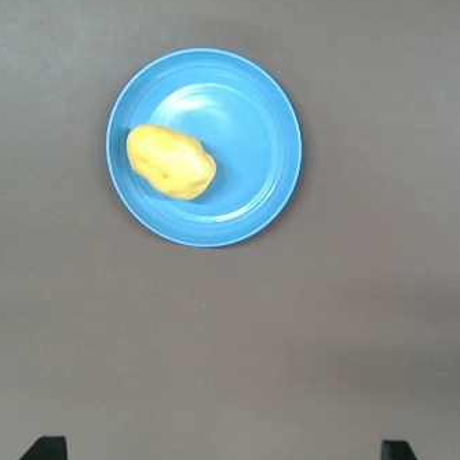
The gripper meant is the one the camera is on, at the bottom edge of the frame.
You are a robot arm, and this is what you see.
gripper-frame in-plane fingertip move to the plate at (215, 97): 3 centimetres left and 18 centimetres up
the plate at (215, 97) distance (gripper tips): 44 centimetres
